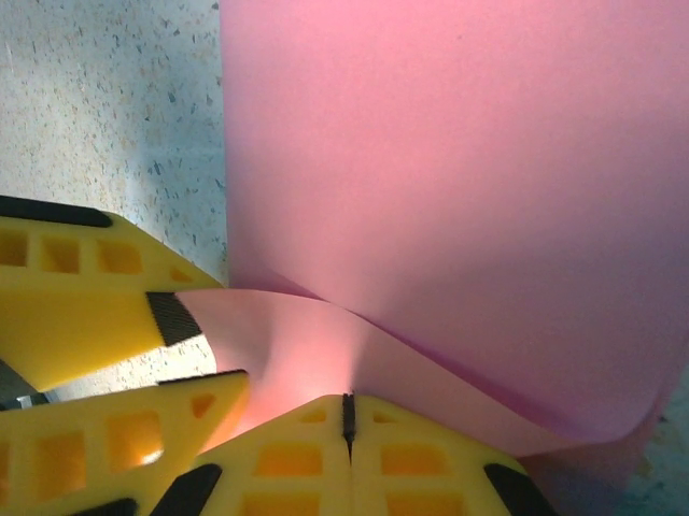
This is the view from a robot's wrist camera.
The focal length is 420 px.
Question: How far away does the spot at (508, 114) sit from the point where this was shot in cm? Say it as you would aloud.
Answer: six centimetres

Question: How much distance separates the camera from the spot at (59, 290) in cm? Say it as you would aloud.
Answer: nine centimetres

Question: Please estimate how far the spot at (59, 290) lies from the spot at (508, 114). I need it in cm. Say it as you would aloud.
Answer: nine centimetres

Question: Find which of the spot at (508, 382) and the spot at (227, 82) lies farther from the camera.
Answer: the spot at (227, 82)

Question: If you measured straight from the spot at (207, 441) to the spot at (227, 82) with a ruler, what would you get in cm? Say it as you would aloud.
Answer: eight centimetres

